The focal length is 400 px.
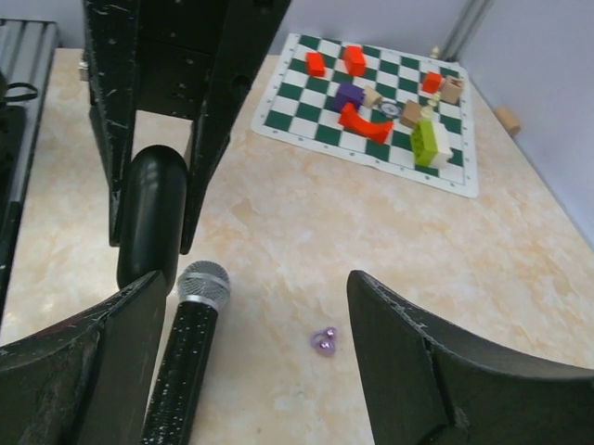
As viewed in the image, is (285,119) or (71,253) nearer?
(71,253)

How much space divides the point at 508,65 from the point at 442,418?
78.9 cm

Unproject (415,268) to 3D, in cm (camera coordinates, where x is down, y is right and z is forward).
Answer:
(5.4, 13.8, 48.4)

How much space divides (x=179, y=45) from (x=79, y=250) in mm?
306

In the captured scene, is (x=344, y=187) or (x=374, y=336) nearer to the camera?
(x=374, y=336)

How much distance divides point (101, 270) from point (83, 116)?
0.239 m

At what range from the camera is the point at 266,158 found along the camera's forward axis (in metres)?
0.536

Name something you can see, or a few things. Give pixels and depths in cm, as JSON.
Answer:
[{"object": "purple earbud", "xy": [325, 342], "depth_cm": 39.3}]

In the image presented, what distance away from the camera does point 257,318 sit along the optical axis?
15.92 inches

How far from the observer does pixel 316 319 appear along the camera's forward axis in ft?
1.371

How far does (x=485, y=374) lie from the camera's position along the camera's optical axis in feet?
0.205

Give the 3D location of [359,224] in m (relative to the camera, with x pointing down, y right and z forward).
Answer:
(0.003, 0.076, 0.504)

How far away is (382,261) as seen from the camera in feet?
1.573

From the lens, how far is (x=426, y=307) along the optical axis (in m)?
0.456

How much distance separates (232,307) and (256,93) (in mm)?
351

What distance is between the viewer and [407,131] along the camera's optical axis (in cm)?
63.0

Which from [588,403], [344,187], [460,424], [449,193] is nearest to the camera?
[588,403]

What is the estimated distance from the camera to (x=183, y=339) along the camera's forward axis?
1.115 feet
